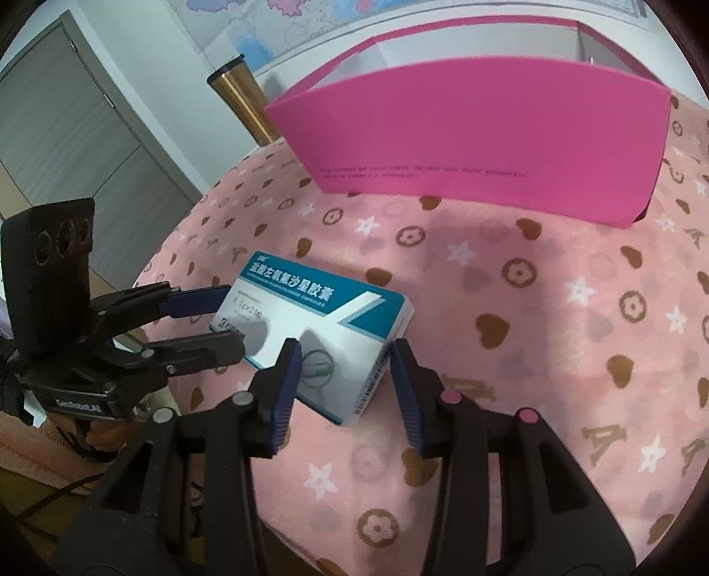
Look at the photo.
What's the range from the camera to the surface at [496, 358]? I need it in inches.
4.4in

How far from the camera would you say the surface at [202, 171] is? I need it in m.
1.185m

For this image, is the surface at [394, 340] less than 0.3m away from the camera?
yes

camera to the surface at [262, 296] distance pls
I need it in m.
0.158m

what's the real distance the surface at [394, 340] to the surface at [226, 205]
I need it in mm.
349mm

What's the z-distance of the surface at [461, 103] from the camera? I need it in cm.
11.8cm

